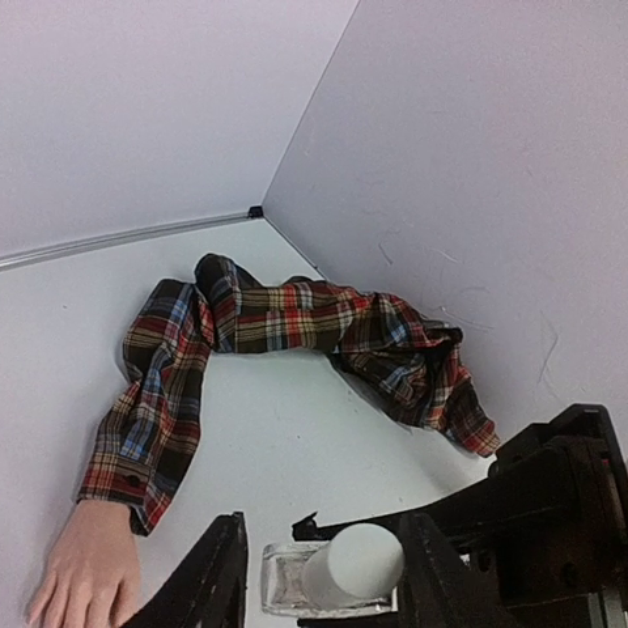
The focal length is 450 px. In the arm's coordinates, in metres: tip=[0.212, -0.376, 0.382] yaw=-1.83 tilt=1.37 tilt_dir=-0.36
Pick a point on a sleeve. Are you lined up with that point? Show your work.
Sleeve: at (148, 435)
Where the gripper would land if it went straight down: (300, 550)
Error right in the picture ≈ -0.045 m
Error up in the picture ≈ 0.212 m
Picture right, in the arm's axes = (cos(yaw), sin(yaw)) = (cos(-1.83), sin(-1.83)) = (-0.256, -0.967)
Picture up, in the arm's axes = (-sin(yaw), cos(yaw)) = (0.967, -0.256)
Move = error right · picture right + error up · picture up = -0.045 · (-0.256, -0.967) + 0.212 · (0.967, -0.256) = (0.217, -0.011) m
Target = tip + move = (0.212, -0.376) + (0.217, -0.011) = (0.429, -0.387) m
Distance to move = √(0.217² + (-0.011)²) = 0.217 m
Lined up (within 0.02 m)? 0.217 ≥ 0.02, so no
